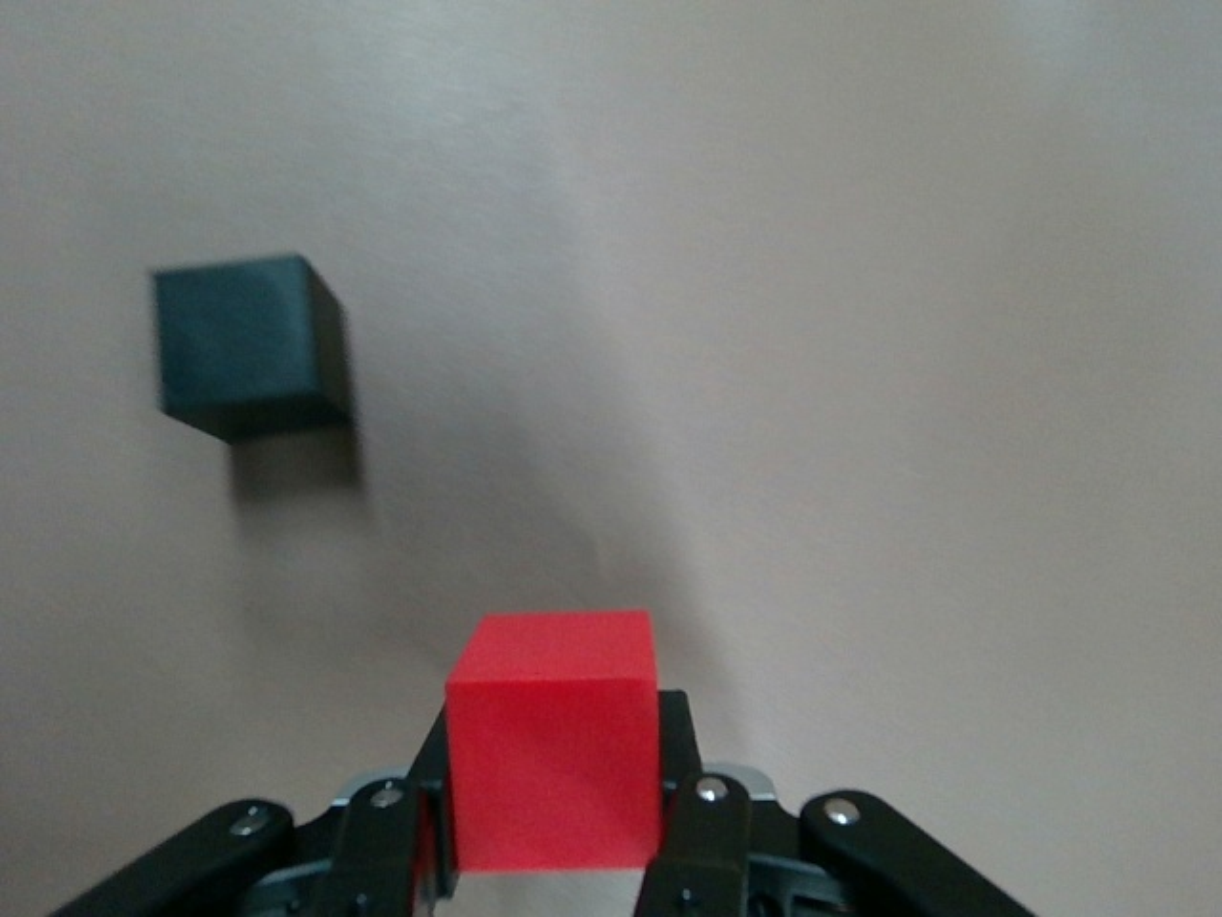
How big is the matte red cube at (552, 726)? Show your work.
Real size ≈ 4.6 cm
Edge pixels: (549, 614), (558, 870)
Size in the image = √((558 − 549)² + (870 − 614)²) = 256 px
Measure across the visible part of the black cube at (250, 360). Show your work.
Real size ≈ 4.3 cm
Edge pixels: (239, 262), (260, 435)
Size in the image = √((260 − 239)² + (435 − 262)²) = 174 px
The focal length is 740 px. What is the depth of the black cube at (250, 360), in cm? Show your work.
Depth = focal length × real size / size in the image = 740 × 4.3 / 174 = 18.3 cm
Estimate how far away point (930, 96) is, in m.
0.23
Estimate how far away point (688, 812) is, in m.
0.11
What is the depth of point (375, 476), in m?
0.20
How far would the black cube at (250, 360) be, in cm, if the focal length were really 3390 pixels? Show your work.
Depth = focal length × real size / size in the image = 3390 × 4.3 / 174 = 83.8 cm
